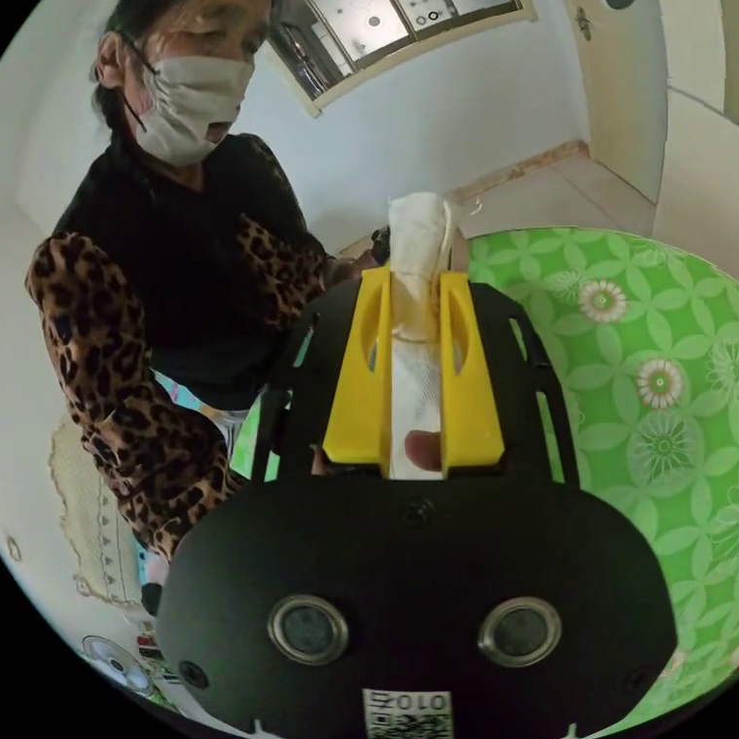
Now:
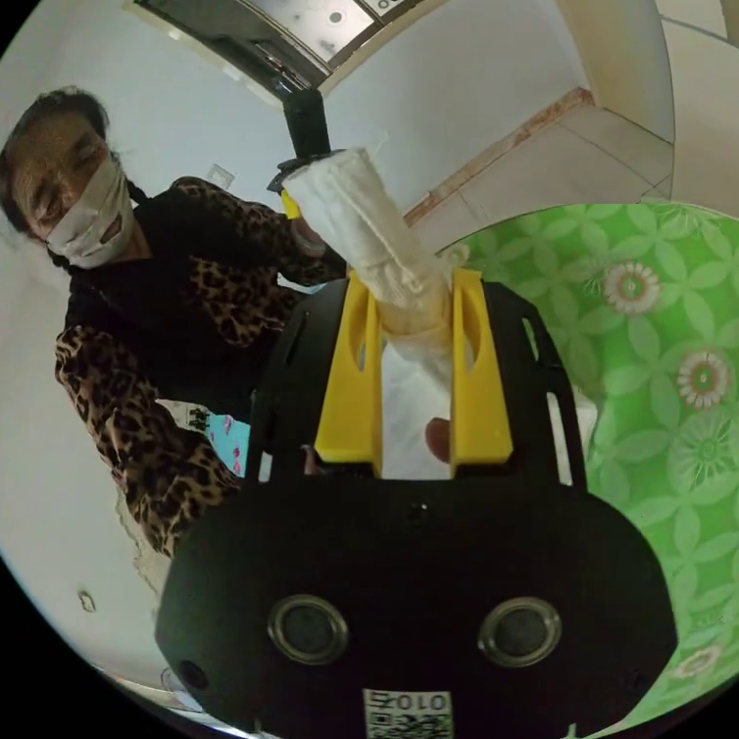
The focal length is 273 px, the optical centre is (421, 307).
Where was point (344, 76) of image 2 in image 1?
[366, 79]
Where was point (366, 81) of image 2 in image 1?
[385, 89]
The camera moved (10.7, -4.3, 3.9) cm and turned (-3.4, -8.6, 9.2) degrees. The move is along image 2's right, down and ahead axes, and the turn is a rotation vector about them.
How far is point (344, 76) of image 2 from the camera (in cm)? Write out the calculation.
In image 1: (366, 79)
Lens distortion: too large to triangulate
Depth by eye ≈ 143.2 cm
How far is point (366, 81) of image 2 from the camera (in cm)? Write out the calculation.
In image 1: (385, 89)
Lens distortion: too large to triangulate
Depth by eye ≈ 148.0 cm
